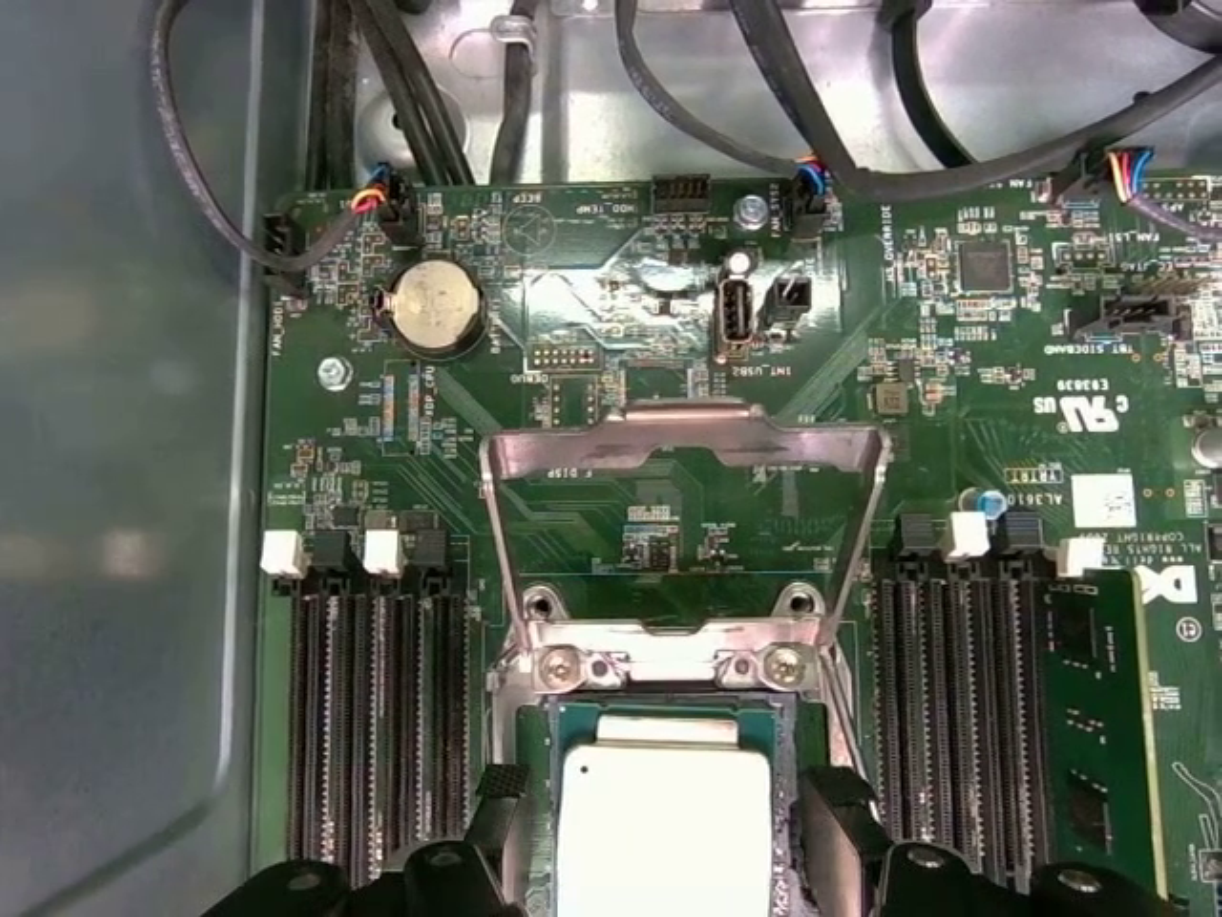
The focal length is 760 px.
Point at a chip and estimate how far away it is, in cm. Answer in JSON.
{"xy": [986, 272], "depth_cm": 16.8}
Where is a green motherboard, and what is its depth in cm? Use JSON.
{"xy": [1028, 342], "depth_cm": 16.7}
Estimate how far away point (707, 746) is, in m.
0.15
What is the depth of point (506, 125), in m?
0.19
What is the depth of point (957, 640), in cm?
15.7
